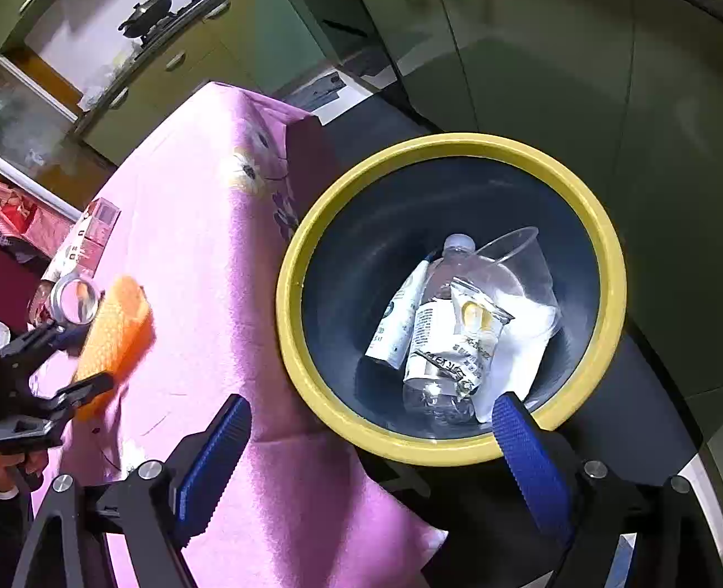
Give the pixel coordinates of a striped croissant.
This image doesn't seem to have a striped croissant in it.
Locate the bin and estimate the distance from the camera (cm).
(316, 233), 26 cm
